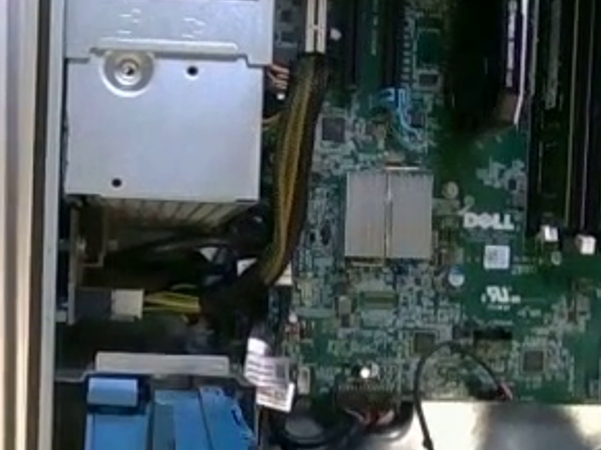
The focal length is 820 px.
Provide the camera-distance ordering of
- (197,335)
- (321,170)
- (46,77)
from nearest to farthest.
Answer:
(46,77), (197,335), (321,170)

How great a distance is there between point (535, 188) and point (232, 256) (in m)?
0.159

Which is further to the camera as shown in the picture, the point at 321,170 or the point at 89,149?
the point at 321,170

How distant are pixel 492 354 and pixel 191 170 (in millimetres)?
236

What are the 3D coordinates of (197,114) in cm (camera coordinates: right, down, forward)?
(-3.3, -3.5, 26.3)

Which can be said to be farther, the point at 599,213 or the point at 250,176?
the point at 599,213

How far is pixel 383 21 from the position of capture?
43.4cm

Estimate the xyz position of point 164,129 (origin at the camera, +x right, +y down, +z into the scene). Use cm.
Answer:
(-4.4, -3.0, 26.1)

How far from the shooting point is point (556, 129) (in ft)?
1.419

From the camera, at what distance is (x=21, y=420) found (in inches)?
15.96

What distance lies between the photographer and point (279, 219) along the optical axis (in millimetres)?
338

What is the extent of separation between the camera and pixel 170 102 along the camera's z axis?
0.262 meters

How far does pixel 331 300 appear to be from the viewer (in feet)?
1.380

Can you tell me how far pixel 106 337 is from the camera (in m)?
0.320

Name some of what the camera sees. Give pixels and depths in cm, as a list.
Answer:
- green motherboard [414,141]: 43.4 cm

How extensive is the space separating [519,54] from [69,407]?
0.240m

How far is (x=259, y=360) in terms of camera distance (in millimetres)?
352

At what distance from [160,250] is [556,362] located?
0.758ft
